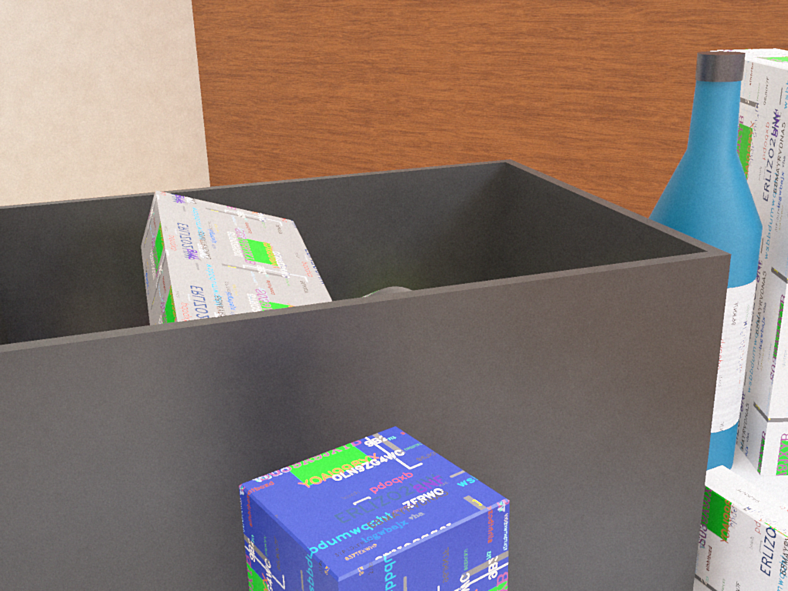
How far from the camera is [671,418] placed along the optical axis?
452 millimetres

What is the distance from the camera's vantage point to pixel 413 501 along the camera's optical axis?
0.959 ft

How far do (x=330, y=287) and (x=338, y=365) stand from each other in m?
0.264

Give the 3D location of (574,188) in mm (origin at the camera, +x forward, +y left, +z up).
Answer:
(567, -118, 70)

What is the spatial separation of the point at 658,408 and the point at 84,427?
0.279 m

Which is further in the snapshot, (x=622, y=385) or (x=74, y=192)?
(x=74, y=192)

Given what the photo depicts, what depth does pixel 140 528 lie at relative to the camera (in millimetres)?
380

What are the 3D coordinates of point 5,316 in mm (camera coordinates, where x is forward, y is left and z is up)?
(580, 261, -14)

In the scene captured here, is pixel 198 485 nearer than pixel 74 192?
Yes

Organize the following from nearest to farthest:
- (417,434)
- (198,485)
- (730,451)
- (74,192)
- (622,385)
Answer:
(198,485) → (417,434) → (622,385) → (730,451) → (74,192)

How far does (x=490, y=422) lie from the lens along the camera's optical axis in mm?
419

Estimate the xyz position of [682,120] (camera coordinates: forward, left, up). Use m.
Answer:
(3.200, -1.068, 0.647)

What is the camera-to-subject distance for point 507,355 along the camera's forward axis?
0.409 metres

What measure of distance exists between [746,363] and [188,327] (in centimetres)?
46.5

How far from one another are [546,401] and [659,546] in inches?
4.96

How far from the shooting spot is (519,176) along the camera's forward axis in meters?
0.633

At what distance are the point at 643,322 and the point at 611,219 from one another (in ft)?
0.359

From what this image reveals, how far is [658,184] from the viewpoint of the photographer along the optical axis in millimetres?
3325

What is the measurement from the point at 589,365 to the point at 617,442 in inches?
1.98

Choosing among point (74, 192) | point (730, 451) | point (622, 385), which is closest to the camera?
point (622, 385)

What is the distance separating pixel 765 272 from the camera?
0.621 metres

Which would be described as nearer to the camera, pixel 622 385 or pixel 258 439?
pixel 258 439

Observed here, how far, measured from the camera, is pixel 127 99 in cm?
426.3
